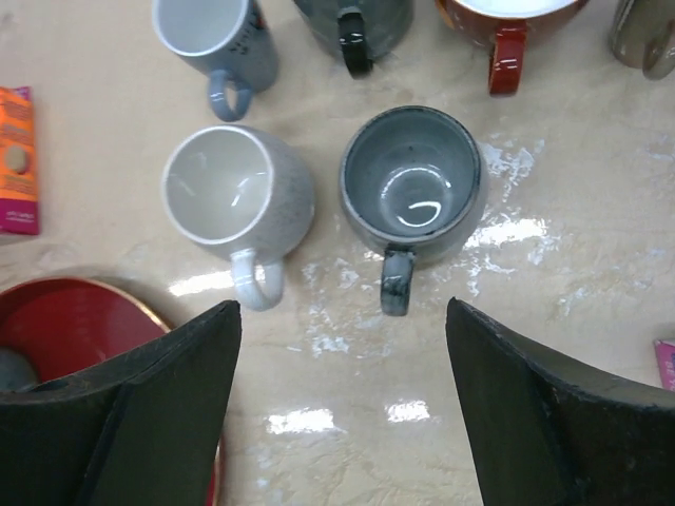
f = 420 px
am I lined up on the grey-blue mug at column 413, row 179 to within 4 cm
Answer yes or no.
No.
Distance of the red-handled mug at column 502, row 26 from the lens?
24.1 cm.
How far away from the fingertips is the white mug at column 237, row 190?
22.7 cm.
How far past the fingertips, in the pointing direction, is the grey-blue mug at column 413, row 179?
16.3 cm.
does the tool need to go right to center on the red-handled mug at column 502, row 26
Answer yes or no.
Yes.
